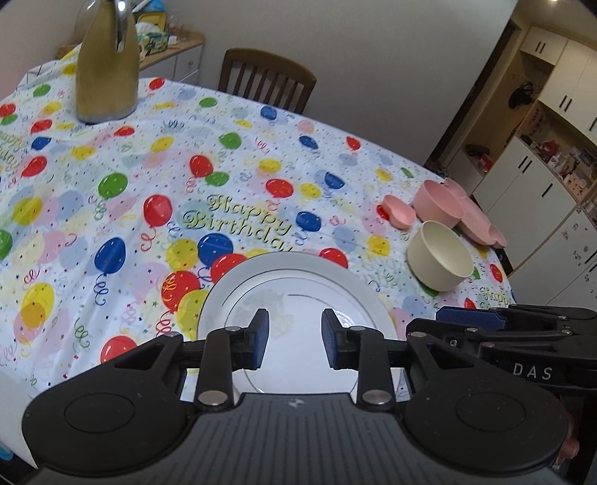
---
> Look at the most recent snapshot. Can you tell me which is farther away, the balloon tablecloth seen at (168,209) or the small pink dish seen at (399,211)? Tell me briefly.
Probably the small pink dish.
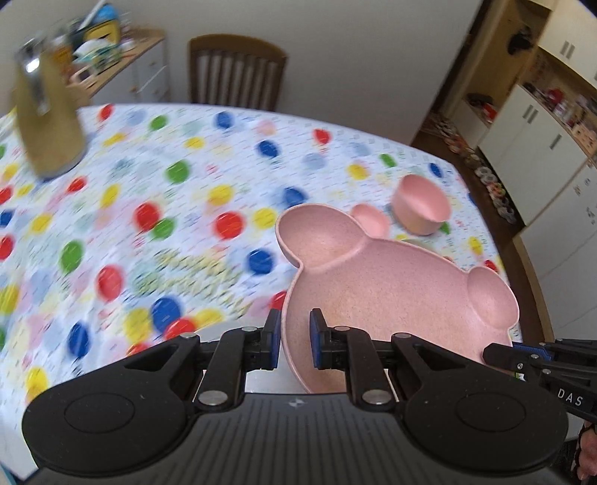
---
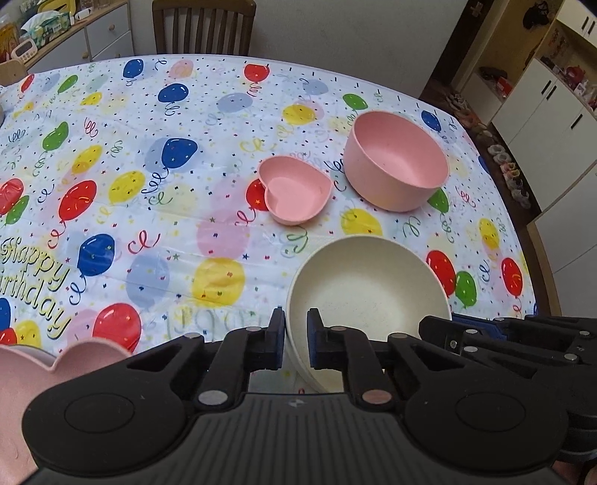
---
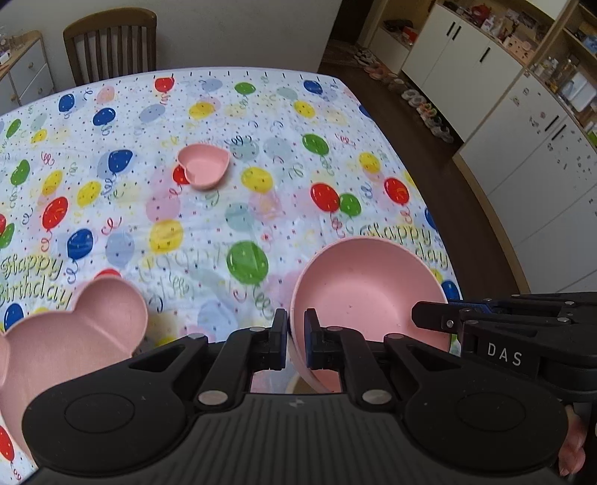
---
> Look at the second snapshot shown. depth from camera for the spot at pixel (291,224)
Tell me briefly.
Approximately 199 mm.
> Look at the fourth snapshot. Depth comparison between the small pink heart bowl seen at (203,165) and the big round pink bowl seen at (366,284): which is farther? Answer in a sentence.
The small pink heart bowl is the farther one.
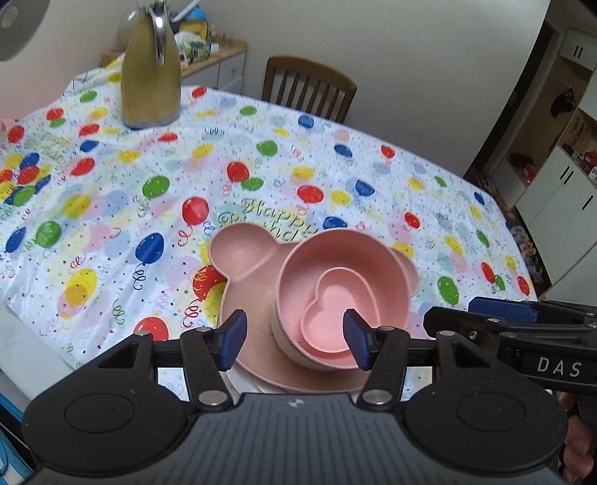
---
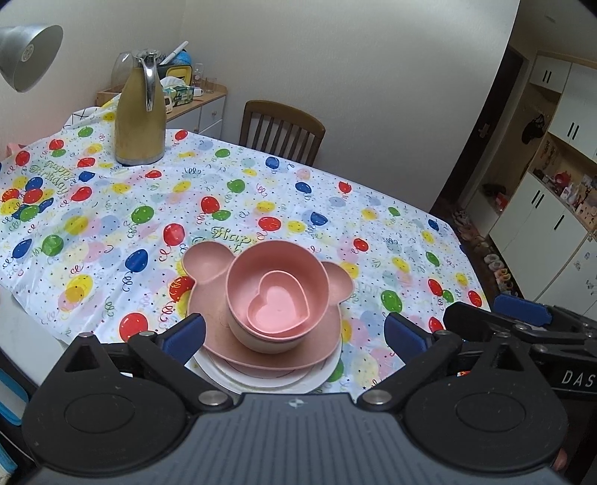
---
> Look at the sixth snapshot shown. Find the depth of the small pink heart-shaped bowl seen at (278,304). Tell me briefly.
Roughly 321 mm.
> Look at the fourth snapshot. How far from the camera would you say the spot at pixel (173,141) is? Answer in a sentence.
I'd estimate 359 mm.
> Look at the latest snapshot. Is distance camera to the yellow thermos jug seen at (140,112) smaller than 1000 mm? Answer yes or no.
Yes.
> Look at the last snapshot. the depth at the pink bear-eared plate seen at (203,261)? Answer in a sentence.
The camera is 372 mm from the pink bear-eared plate seen at (203,261).
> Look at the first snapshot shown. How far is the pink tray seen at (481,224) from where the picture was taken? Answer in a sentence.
The camera is 596 mm from the pink tray seen at (481,224).
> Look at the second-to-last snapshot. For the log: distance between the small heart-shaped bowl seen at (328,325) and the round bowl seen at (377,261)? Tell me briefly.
Estimated: 70 mm.
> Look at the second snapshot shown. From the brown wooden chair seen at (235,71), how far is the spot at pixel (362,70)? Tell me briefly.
~555 mm
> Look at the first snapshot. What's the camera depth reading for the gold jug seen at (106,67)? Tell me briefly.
329 mm from the camera.
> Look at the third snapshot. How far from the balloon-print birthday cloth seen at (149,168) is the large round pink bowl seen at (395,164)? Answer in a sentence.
The distance is about 275 mm.
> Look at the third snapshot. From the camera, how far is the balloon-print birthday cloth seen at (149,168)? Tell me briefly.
Maybe 249 mm.
